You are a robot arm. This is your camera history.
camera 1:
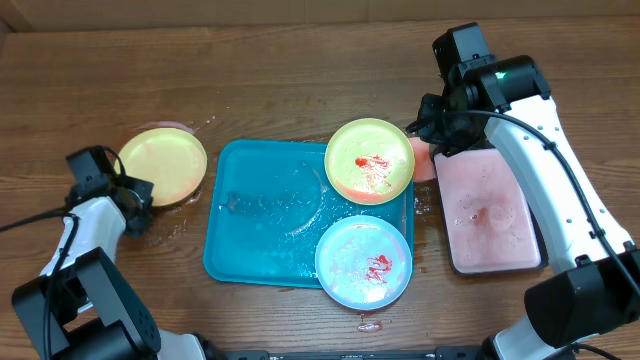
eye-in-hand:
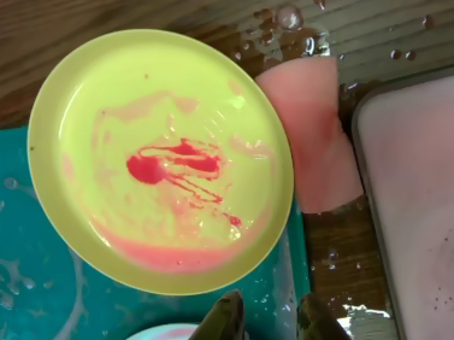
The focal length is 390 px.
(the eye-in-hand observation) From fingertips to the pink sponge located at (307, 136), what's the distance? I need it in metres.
The Euclidean distance from the gripper fingertips to the pink sponge located at (307, 136) is 0.164 m.
